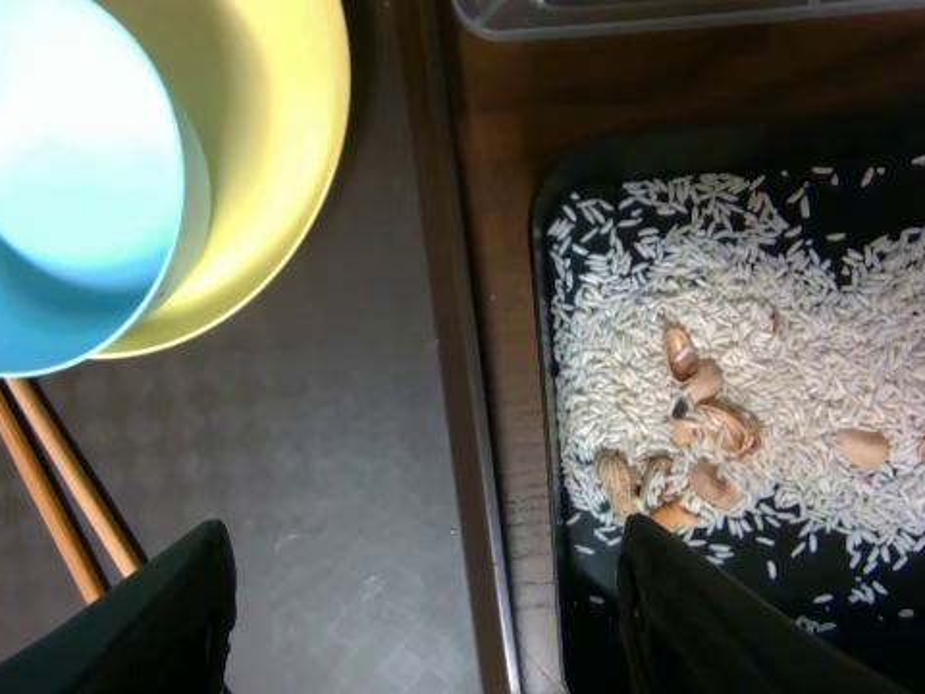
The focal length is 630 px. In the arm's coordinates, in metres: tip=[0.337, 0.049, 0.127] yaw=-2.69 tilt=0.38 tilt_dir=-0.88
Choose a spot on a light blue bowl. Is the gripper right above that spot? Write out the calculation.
Light blue bowl: pixel (2, 174)
Spot straight below the gripper: (450, 420)
Error right in the image ≈ -0.170 m
Error up in the image ≈ 0.089 m
Image right, in the arm's axes = (cos(yaw), sin(yaw)) = (cos(-2.69), sin(-2.69)) = (-0.900, -0.436)
Image up, in the arm's axes = (-sin(yaw), cos(yaw)) = (0.436, -0.900)
Move = error right × image right + error up × image up = -0.170 × (-0.900, -0.436) + 0.089 × (0.436, -0.900) = (0.192, -0.006) m
Goal = tip + move = (0.337, 0.049) + (0.192, -0.006) = (0.529, 0.043) m
Distance to move = √(0.192² + (-0.006)²) = 0.192 m
Lined up (within 0.02 m)? 0.192 ≥ 0.02, so no
